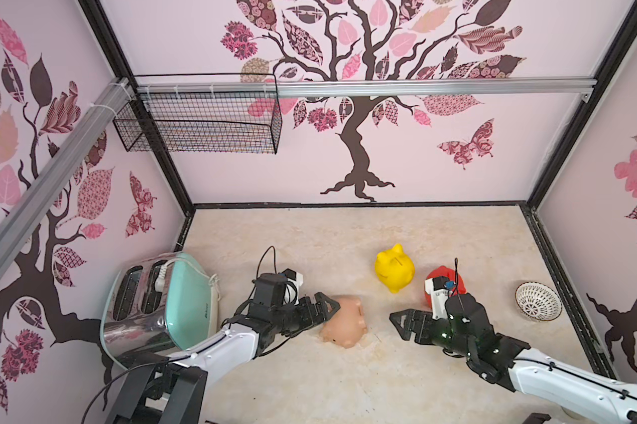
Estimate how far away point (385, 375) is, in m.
0.878
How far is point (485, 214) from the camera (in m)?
1.224
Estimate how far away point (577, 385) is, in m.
0.514
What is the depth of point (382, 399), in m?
0.841
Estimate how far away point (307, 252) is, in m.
1.116
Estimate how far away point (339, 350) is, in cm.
90.2
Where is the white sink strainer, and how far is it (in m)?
(539, 301), 0.977 m
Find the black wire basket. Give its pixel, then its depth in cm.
(186, 124), 123.3 cm
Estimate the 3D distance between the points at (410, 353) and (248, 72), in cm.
81.9
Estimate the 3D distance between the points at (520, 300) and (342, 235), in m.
0.544
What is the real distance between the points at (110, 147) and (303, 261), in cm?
56.4
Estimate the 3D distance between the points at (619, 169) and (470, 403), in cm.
68.0
